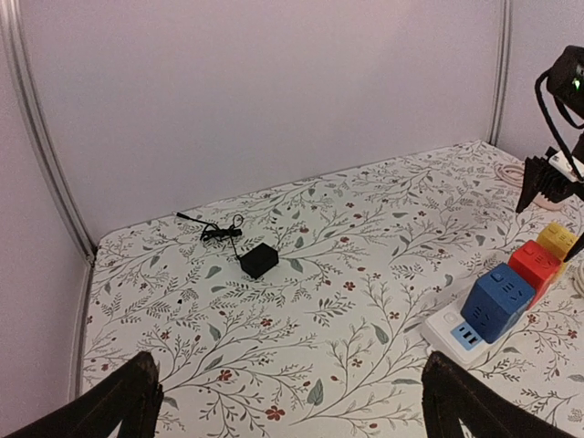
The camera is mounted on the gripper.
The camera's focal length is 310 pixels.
To bring the blue cube plug and the gripper together by moving only the blue cube plug, which way should it go in the camera view: left or right?
=> left
If I draw an arrow from the gripper to the blue cube plug, does it point left or right?
=> right
